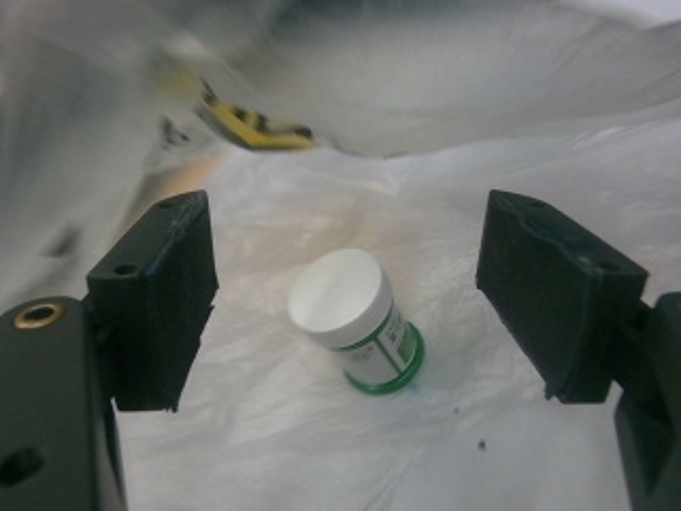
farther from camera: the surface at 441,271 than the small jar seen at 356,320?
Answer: yes
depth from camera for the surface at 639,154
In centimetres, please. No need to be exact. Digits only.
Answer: 23
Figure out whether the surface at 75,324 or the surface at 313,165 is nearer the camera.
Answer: surface at 75,324
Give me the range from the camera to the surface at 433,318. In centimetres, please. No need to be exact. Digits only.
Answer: 22
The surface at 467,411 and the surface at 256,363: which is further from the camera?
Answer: surface at 256,363
